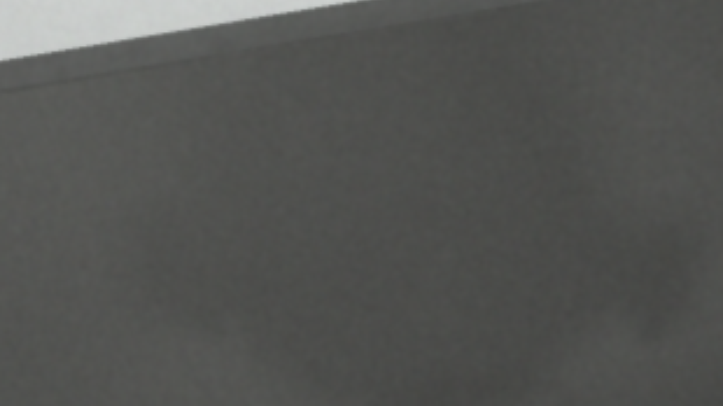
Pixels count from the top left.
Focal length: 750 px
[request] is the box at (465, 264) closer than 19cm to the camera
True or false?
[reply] True
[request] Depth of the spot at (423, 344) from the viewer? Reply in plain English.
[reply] The depth is 16.0cm.
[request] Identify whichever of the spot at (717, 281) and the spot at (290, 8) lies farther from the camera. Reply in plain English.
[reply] The spot at (290, 8) is further.
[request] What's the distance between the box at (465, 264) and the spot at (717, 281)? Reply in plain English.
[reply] ~5.2cm
